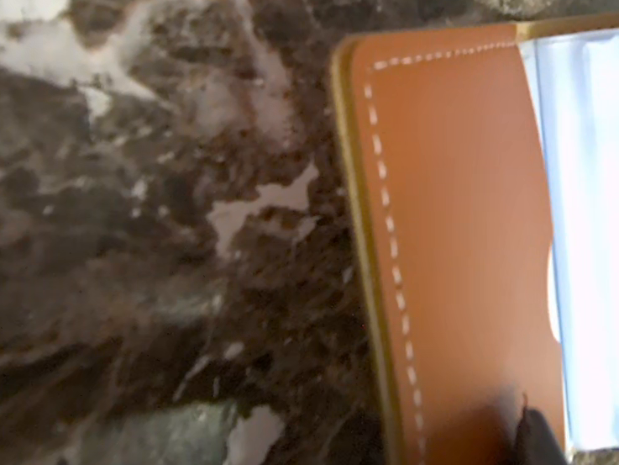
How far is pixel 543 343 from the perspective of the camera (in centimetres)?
10.7

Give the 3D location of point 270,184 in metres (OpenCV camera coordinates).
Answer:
(-0.006, -0.008, 0.099)

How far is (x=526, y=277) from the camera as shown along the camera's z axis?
0.101 meters

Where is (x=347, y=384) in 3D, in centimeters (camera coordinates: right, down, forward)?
(0.8, 2.6, 11.3)

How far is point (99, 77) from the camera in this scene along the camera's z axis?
0.281ft

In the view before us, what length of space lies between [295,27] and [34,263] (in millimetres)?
48

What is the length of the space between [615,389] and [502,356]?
0.050 meters

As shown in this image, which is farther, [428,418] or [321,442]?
[321,442]

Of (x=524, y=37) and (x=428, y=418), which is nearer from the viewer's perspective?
(x=428, y=418)

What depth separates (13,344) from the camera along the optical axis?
8.9 cm

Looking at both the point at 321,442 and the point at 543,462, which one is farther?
the point at 321,442

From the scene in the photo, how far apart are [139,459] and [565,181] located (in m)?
0.086

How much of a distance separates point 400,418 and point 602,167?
6.8 cm

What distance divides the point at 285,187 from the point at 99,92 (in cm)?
3.1

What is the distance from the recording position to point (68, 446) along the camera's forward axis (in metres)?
0.094

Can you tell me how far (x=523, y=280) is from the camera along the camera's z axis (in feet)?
0.329

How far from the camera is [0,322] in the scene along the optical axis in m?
0.087

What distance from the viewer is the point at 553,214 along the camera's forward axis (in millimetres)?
112

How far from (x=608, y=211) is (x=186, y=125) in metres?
0.083

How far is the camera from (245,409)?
10.5cm

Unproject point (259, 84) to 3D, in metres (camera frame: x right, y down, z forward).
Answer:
(-0.008, -0.023, 0.095)
